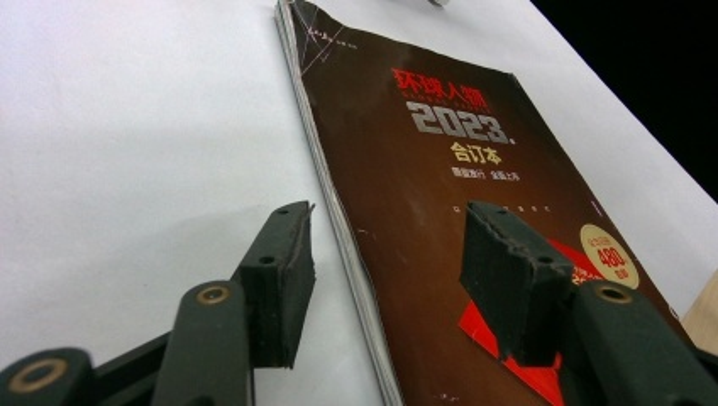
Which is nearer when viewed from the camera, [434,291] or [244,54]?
[434,291]

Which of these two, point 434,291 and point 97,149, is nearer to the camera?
point 97,149

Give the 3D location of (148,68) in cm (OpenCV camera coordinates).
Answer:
(-8.4, -5.4, 14.6)

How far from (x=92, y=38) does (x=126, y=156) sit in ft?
0.190

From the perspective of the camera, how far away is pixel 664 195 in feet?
1.118

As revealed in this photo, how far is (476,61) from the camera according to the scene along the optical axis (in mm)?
306

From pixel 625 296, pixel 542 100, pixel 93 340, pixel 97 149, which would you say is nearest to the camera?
pixel 625 296

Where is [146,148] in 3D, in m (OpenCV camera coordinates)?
(-0.074, -0.019, 0.127)

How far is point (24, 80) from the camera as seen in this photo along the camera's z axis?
12.0cm

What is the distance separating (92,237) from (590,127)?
15.53 inches

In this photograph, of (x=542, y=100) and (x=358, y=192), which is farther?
(x=542, y=100)

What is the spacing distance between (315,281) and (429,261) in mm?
51

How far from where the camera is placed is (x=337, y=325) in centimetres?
12.4

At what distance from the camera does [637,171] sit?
34.2 cm

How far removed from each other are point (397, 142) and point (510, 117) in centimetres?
12.9

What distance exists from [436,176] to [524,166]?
8.5cm

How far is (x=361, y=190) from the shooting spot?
0.156 metres

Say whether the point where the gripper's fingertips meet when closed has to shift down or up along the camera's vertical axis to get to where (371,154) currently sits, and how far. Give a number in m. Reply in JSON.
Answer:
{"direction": "up", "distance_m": 0.030}

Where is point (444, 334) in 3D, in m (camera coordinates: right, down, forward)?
(0.032, 0.049, 0.136)

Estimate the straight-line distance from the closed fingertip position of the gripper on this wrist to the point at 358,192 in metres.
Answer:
0.044

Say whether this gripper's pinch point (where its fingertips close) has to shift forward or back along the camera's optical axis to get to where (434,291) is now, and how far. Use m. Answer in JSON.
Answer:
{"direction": "forward", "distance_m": 0.032}

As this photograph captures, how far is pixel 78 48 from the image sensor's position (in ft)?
0.446

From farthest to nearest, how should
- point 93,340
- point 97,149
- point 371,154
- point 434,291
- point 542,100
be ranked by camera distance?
point 542,100 > point 371,154 > point 434,291 > point 97,149 > point 93,340

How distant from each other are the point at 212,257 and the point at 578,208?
22.9cm

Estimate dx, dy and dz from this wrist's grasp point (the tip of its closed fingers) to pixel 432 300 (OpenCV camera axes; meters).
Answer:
(0.019, 0.030, 0.029)

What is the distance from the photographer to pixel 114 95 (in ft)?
0.434

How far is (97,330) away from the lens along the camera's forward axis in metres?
0.094
